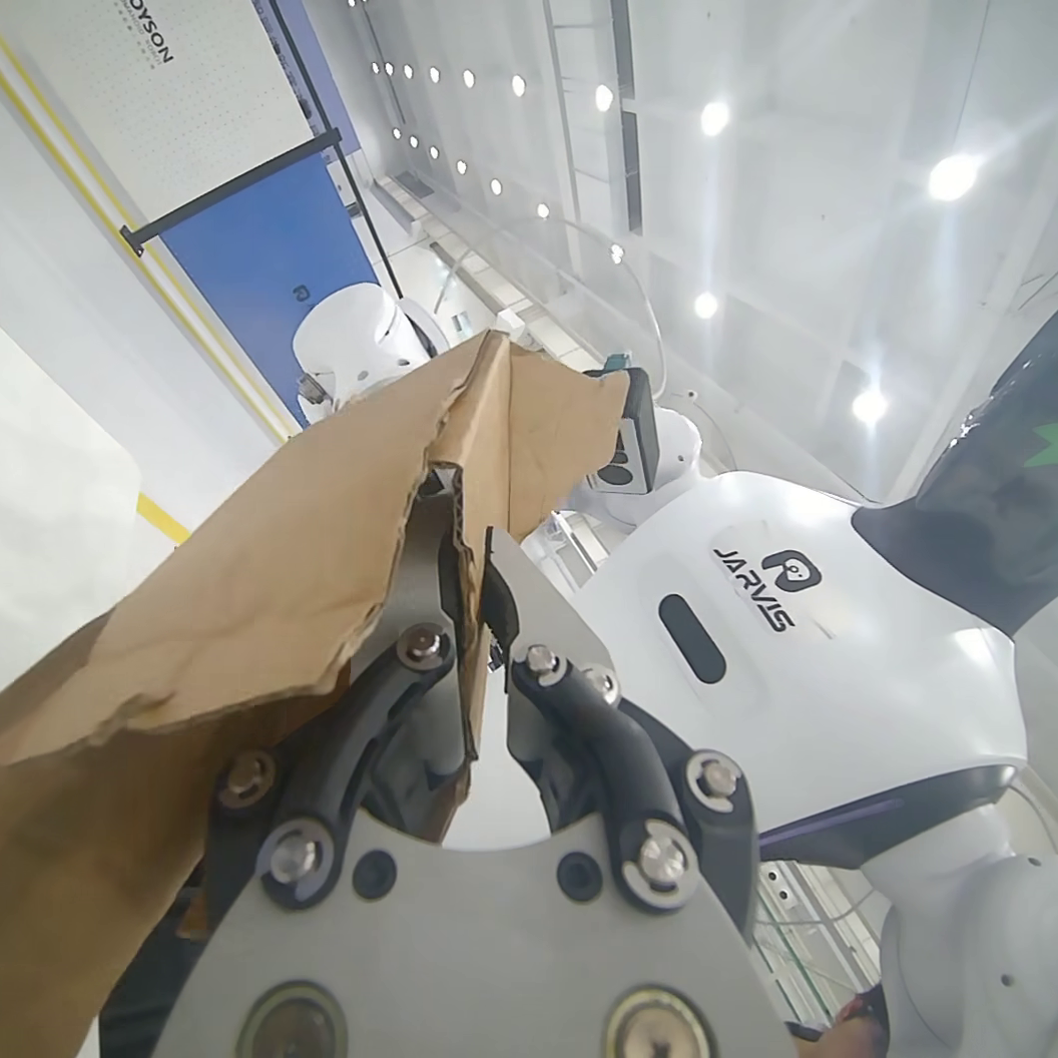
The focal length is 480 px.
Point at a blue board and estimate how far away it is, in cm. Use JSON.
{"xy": [263, 254], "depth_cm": 251.1}
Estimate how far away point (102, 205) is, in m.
2.06
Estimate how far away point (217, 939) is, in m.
0.05
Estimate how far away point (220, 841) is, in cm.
6.3
